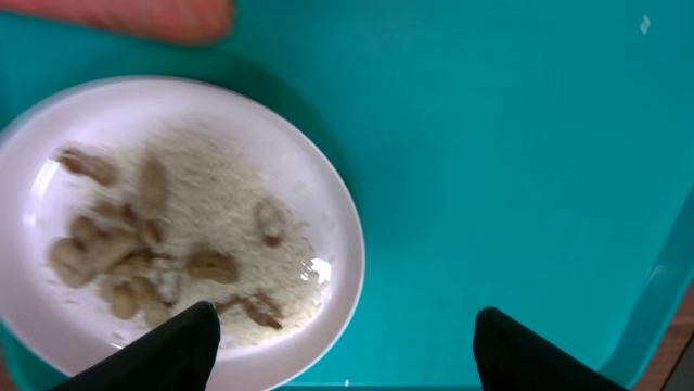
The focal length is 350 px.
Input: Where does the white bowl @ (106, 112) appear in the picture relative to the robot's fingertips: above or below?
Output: Above.
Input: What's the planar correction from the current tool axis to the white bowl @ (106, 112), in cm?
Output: 11.0 centimeters left, then 3.6 centimeters up.
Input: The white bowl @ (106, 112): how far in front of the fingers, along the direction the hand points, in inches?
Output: 3.5 inches.
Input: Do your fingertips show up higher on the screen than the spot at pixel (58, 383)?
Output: Yes.
